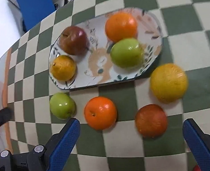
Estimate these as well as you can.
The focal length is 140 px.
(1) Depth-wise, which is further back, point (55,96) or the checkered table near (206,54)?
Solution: Point (55,96) is deeper.
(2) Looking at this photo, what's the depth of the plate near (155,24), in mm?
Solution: 226 mm or so.
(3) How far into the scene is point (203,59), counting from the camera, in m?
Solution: Its depth is about 0.201 m.
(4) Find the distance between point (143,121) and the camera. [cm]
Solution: Estimated at 19.2 cm.
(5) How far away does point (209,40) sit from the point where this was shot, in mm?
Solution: 197 mm.
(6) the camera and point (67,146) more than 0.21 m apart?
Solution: nope
